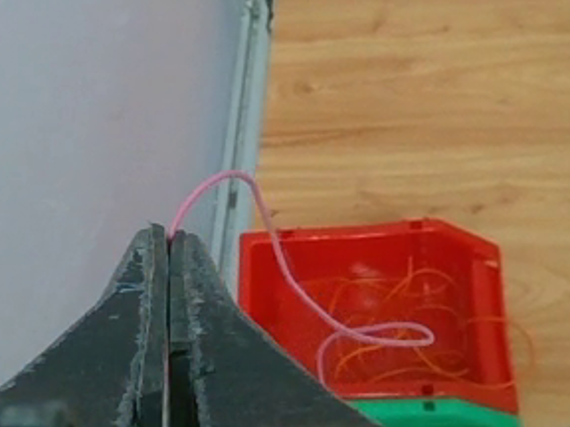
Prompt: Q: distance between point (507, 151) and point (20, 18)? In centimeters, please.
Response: approximately 42.3 centimeters

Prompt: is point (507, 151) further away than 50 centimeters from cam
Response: yep

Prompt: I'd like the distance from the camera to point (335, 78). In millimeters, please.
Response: approximately 762 millimeters

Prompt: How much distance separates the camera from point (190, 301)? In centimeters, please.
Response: approximately 10.8 centimeters

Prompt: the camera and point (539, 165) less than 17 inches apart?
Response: nope

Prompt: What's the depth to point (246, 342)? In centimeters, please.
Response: approximately 9.6 centimeters

